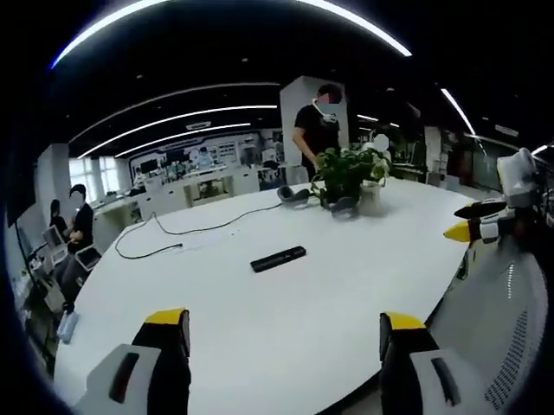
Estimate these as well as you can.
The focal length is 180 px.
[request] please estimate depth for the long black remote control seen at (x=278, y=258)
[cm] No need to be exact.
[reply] 46 centimeters
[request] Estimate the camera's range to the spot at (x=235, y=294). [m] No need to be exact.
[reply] 0.36 meters
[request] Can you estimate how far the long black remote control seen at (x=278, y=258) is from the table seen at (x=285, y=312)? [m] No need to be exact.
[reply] 0.17 meters
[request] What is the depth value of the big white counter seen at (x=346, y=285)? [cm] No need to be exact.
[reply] 35 centimeters
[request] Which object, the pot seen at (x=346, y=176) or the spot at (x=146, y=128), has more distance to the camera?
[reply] the spot at (x=146, y=128)
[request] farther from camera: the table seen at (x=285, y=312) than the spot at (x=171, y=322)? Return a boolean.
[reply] true
